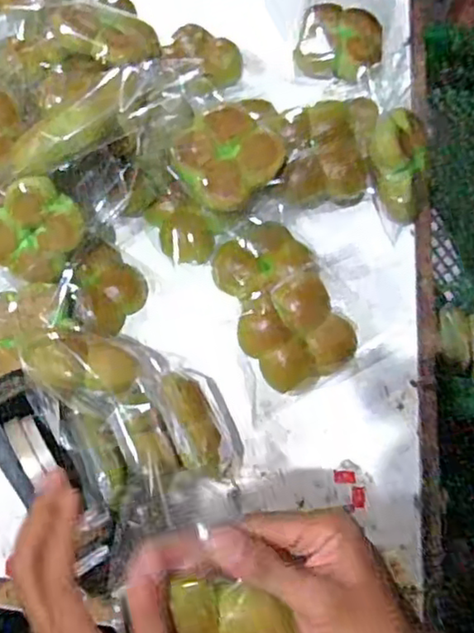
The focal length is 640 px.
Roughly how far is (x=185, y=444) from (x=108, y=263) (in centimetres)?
23.1

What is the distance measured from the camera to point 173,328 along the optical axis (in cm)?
69.4

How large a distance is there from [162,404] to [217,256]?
0.700 ft

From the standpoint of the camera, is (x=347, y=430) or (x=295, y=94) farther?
(x=295, y=94)

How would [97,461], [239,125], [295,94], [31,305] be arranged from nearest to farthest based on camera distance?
[97,461] → [31,305] → [239,125] → [295,94]

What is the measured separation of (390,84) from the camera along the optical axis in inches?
31.31

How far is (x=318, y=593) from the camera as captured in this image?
1.150 ft

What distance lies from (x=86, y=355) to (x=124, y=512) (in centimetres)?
13.8

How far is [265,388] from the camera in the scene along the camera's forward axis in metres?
0.672

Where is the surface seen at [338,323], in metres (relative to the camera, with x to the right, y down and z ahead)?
(0.103, 0.007, 0.681)

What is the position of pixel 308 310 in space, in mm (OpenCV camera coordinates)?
(71, -6, 660)

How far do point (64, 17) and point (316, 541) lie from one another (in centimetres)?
65.3

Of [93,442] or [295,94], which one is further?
[295,94]

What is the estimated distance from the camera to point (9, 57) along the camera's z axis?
2.471 ft

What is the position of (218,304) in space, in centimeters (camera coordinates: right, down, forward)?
(-2.1, -1.3, 69.7)

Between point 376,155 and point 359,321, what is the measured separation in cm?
17.8

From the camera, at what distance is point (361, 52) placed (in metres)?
0.810

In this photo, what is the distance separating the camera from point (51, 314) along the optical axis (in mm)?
623

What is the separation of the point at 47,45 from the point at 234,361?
0.452 m

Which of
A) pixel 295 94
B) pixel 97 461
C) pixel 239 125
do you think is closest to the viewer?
pixel 97 461

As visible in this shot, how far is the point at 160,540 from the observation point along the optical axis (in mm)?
351

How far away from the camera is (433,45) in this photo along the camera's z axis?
1092 mm

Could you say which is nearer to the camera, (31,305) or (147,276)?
(31,305)
